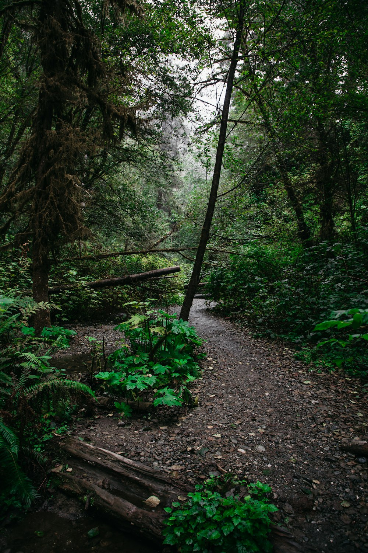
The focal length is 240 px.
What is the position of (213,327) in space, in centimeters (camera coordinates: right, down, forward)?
(96, 164, 780)

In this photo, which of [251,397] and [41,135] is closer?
[251,397]

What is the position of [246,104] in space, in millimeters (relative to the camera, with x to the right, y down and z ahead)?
(1901, -5220, 7422)

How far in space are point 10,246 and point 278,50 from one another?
691 centimetres

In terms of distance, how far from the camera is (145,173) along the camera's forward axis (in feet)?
38.3

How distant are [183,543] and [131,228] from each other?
9.29 meters

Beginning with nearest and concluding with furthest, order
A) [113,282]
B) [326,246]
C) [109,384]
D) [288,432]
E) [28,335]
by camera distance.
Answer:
[288,432]
[109,384]
[28,335]
[326,246]
[113,282]

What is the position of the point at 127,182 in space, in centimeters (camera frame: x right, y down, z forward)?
(-264, -440, 1139)

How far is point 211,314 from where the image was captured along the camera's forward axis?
9867 mm

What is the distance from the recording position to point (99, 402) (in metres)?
3.66

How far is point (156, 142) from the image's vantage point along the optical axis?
9594 mm

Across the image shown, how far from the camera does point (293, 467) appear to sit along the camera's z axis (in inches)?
101

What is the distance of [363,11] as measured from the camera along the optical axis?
5824mm

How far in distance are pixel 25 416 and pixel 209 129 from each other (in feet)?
26.7

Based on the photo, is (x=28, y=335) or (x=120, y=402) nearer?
(x=120, y=402)

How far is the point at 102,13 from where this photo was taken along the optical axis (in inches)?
271

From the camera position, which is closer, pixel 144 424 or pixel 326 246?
pixel 144 424

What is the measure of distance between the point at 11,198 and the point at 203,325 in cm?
611

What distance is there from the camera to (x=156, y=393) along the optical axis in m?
3.62

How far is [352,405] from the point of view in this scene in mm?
3477

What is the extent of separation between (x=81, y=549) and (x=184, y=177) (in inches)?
1202

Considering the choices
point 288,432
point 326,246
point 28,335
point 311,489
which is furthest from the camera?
point 326,246

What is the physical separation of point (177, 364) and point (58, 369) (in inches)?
92.9
